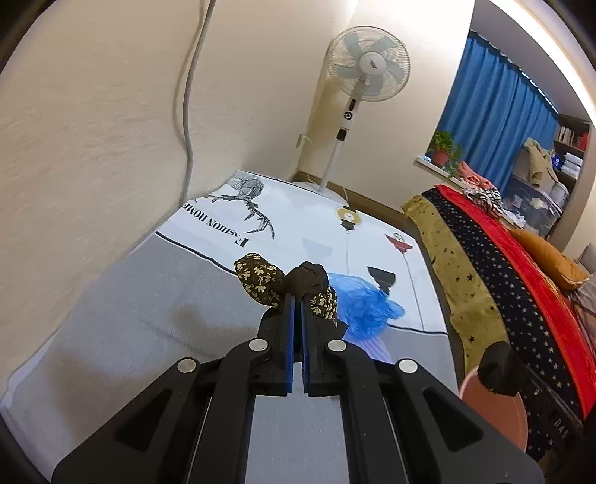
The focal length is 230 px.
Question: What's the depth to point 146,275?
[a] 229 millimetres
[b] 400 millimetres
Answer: [a] 229 millimetres

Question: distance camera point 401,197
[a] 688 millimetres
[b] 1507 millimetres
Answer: [b] 1507 millimetres

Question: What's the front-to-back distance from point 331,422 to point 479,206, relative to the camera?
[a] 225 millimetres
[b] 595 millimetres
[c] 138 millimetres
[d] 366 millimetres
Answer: [b] 595 millimetres

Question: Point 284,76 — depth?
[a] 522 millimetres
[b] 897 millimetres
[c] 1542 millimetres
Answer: [a] 522 millimetres

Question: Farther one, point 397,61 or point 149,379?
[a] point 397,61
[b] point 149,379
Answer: [a] point 397,61

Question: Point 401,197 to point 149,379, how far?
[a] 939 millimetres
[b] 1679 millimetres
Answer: [b] 1679 millimetres

